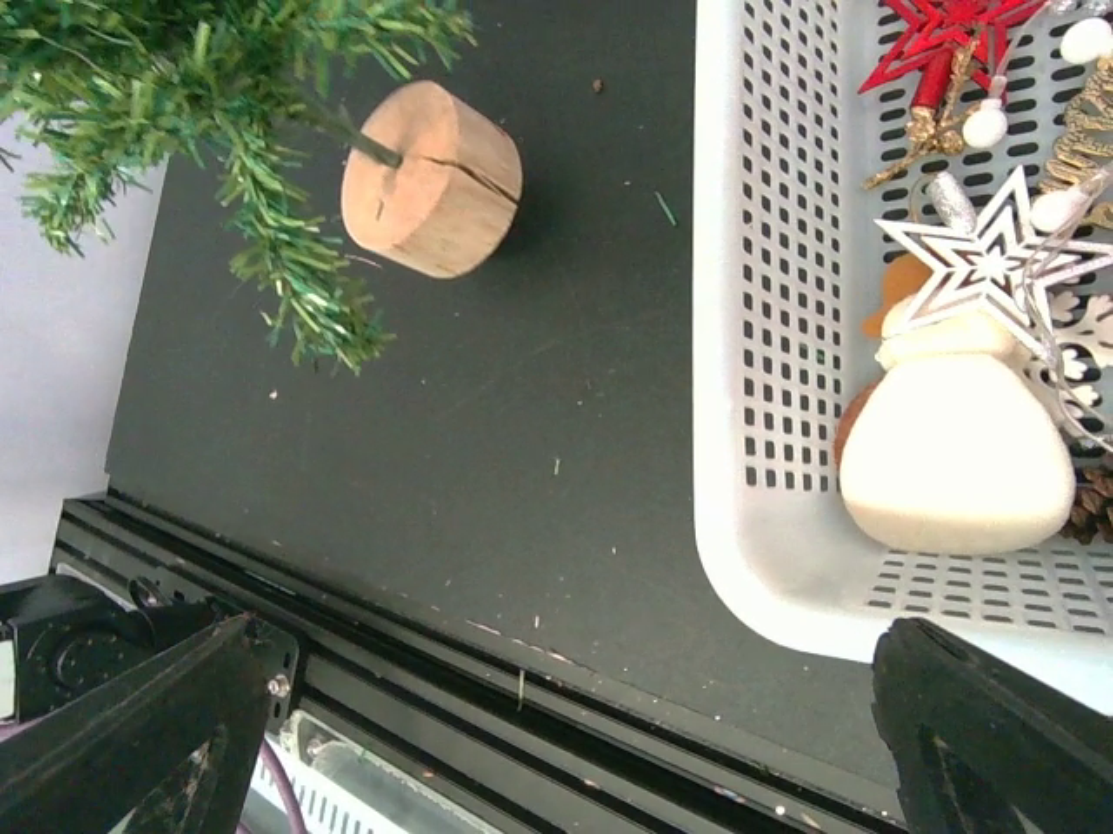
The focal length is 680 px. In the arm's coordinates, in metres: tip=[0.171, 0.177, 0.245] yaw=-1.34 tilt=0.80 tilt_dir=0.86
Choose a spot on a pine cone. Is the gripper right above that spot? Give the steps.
Pine cone: pixel (1091, 513)
Spot straight below the gripper: (797, 587)
Offset right in the image ~ 0.084 m
Offset up in the image ~ 0.024 m
Image right, in the arm's axes = (cos(yaw), sin(yaw)) = (cos(-1.34), sin(-1.34)) = (0.229, -0.973)
Image up, in the arm's axes = (-sin(yaw), cos(yaw)) = (0.973, 0.229)
Move = offset right * image right + offset up * image up = 0.084 * (0.229, -0.973) + 0.024 * (0.973, 0.229) = (0.043, -0.076) m
New position = tip + move = (0.171, 0.177) + (0.043, -0.076) = (0.214, 0.101) m
Length of the move = sqrt(0.043**2 + (-0.076)**2) = 0.087 m
Lined up (within 0.02 m)? 0.087 >= 0.02, so no
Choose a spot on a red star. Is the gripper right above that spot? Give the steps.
Red star: pixel (926, 42)
Spot straight below the gripper: (797, 587)
Offset right in the image ~ 0.050 m
Offset up in the image ~ 0.227 m
Image right, in the arm's axes = (cos(yaw), sin(yaw)) = (cos(-1.34), sin(-1.34)) = (0.229, -0.973)
Image up, in the arm's axes = (-sin(yaw), cos(yaw)) = (0.973, 0.229)
Move = offset right * image right + offset up * image up = 0.050 * (0.229, -0.973) + 0.227 * (0.973, 0.229) = (0.232, 0.003) m
New position = tip + move = (0.171, 0.177) + (0.232, 0.003) = (0.403, 0.180) m
Length of the move = sqrt(0.232**2 + 0.003**2) = 0.232 m
Lined up (within 0.02 m)? 0.232 >= 0.02, so no
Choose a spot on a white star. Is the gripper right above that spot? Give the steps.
White star: pixel (976, 268)
Spot straight below the gripper: (797, 587)
Offset right in the image ~ 0.059 m
Offset up in the image ~ 0.119 m
Image right, in the arm's axes = (cos(yaw), sin(yaw)) = (cos(-1.34), sin(-1.34)) = (0.229, -0.973)
Image up, in the arm's axes = (-sin(yaw), cos(yaw)) = (0.973, 0.229)
Move = offset right * image right + offset up * image up = 0.059 * (0.229, -0.973) + 0.119 * (0.973, 0.229) = (0.129, -0.030) m
New position = tip + move = (0.171, 0.177) + (0.129, -0.030) = (0.300, 0.147) m
Length of the move = sqrt(0.129**2 + (-0.030)**2) = 0.132 m
Lined up (within 0.02 m)? 0.132 >= 0.02, so no
